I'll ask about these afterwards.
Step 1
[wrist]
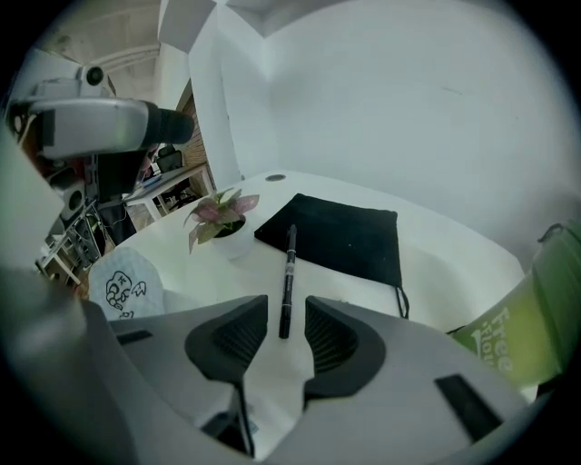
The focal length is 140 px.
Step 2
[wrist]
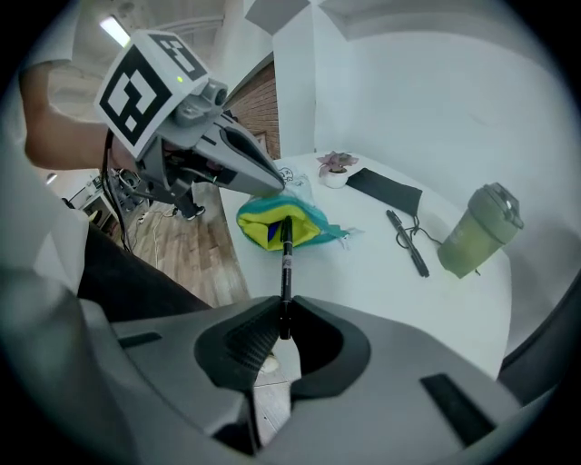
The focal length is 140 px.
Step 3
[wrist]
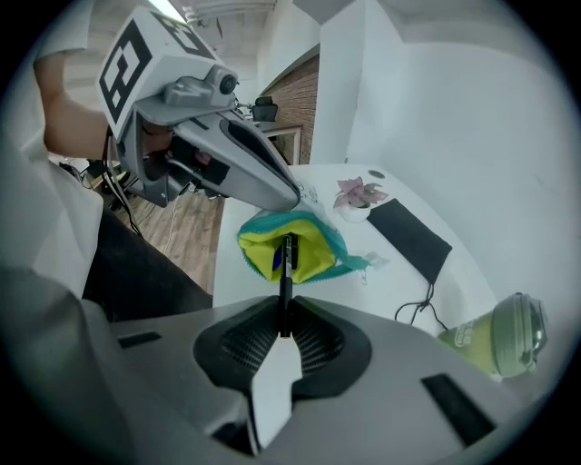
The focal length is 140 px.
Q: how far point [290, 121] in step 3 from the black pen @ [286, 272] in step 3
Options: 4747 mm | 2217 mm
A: 2217 mm
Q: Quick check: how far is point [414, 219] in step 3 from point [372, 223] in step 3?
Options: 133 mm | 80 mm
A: 133 mm
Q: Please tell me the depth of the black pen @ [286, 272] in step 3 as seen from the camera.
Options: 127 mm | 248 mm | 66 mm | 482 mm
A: 127 mm
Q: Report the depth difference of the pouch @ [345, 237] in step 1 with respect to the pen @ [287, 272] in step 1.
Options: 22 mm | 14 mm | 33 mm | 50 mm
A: 33 mm
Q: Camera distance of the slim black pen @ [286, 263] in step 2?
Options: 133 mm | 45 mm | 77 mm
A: 133 mm
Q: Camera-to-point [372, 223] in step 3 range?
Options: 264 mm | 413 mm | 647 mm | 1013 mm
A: 264 mm
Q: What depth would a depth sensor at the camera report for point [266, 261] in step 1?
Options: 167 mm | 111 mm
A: 167 mm
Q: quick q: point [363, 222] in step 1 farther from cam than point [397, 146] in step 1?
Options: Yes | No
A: No
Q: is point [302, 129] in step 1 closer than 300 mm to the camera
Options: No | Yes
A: No
